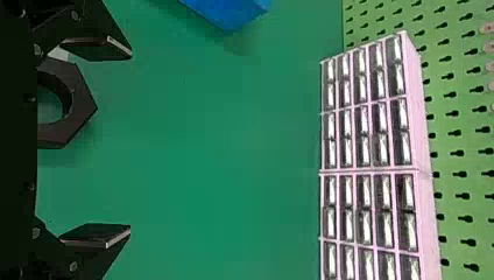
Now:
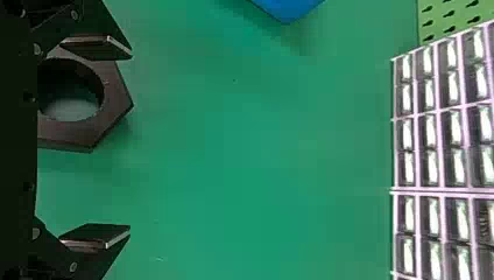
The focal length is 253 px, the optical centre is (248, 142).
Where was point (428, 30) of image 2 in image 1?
[350, 38]
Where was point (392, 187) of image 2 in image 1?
[319, 170]
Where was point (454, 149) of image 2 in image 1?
[363, 137]
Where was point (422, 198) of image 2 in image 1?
[341, 177]
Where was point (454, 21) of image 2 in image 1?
[368, 32]
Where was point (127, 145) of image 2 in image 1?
[91, 141]
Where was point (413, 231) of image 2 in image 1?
[334, 203]
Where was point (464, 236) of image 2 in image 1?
[367, 203]
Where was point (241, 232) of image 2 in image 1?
[193, 211]
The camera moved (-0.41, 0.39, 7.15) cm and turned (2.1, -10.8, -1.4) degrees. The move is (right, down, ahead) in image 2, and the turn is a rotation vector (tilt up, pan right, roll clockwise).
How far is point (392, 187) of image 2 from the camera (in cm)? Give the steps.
Match in image 1: (319, 170)
Lens distortion: small
With the camera's turn undone = (319, 170) rotated by (-2.1, 10.8, 1.4) degrees = (374, 184)
Parallax in x = 374 − 392 = -18 px
Pixels from centre = 374 − 248 = 126 px
Depth = (focal length × move right − pixels from centre × move ahead) ÷ parallax = (253 × (-0.41) − 126 × 7.15) ÷ (-18) = (-103.73 − 900.9) ÷ (-18) = -1004.63 ÷ (-18) = 55.8 cm
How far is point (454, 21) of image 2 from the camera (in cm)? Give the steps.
Match in image 1: (368, 32)
Lens distortion: small
With the camera's turn undone = (368, 32) rotated by (-2.1, 10.8, 1.4) degrees = (433, 34)
Parallax in x = 433 − 454 = -21 px
Pixels from centre = 433 − 248 = 185 px
Depth = (focal length × move right − pixels from centre × move ahead) ÷ parallax = (253 × (-0.41) − 185 × 7.15) ÷ (-21) = (-103.73 − 1322.75) ÷ (-21) = -1426.48 ÷ (-21) = 67.9 cm
